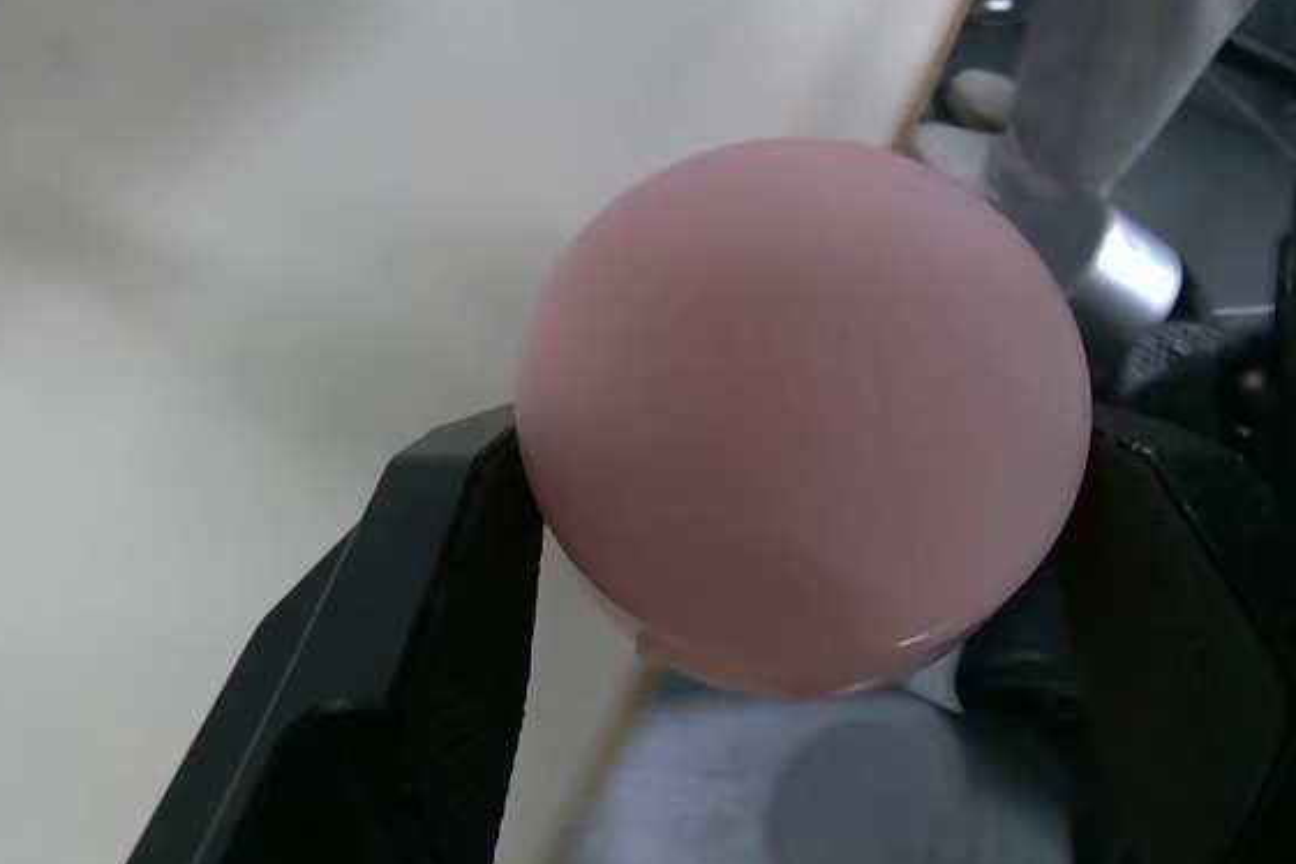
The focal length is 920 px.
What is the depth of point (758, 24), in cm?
24.1
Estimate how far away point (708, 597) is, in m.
0.074
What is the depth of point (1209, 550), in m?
0.065
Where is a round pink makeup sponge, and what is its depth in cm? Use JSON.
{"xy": [807, 398], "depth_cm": 7.9}
